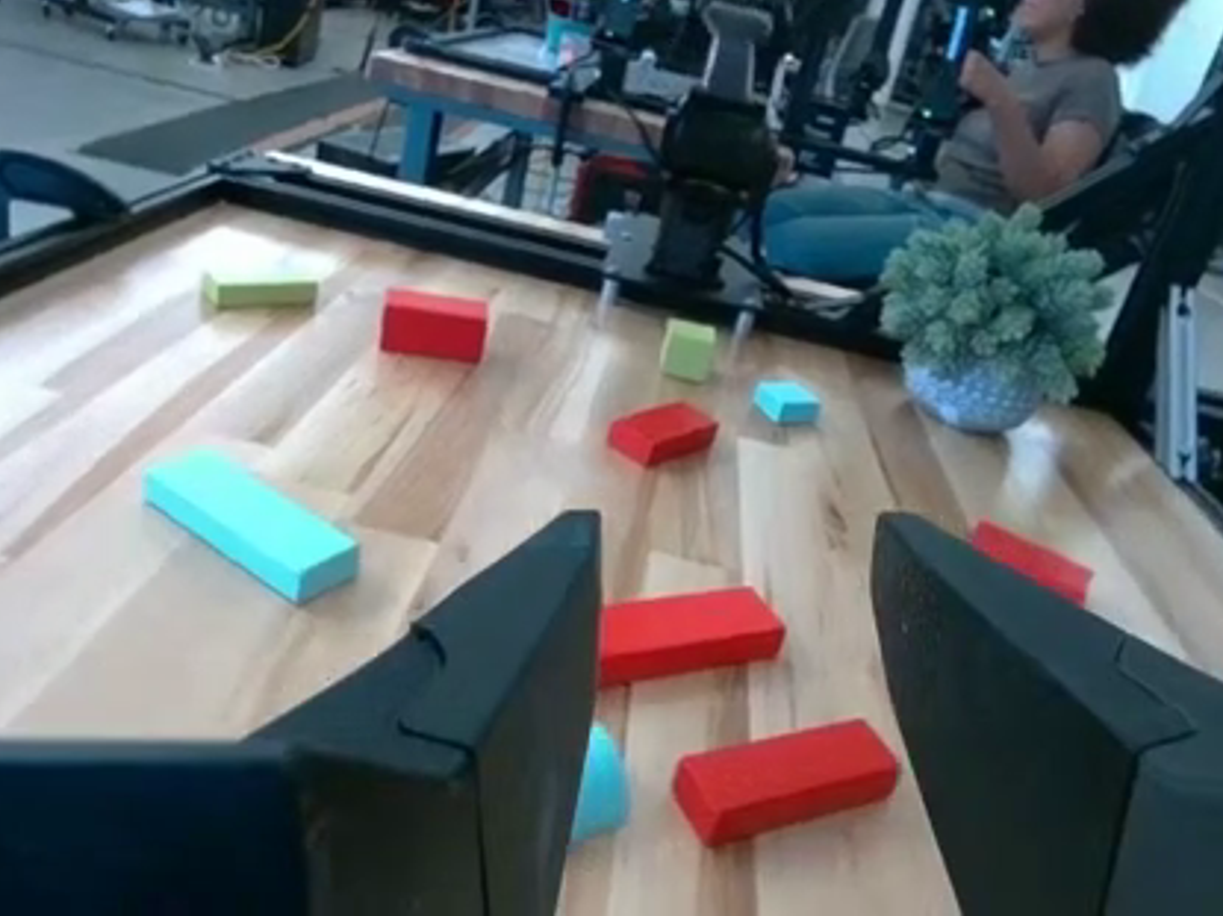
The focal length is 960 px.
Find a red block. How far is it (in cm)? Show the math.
Position in the image: (808, 773)
Edges: (776, 736), (795, 819)
Apparent size = √((795 - 776)² + (819 - 736)²) = 85 px
True size ≈ 2.6 cm
Depth = focal length · true size / apparent size = 960 · 2.6 / 85 = 29.4 cm
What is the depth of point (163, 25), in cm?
526.7
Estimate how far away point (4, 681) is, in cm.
28.2
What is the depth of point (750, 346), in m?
0.71
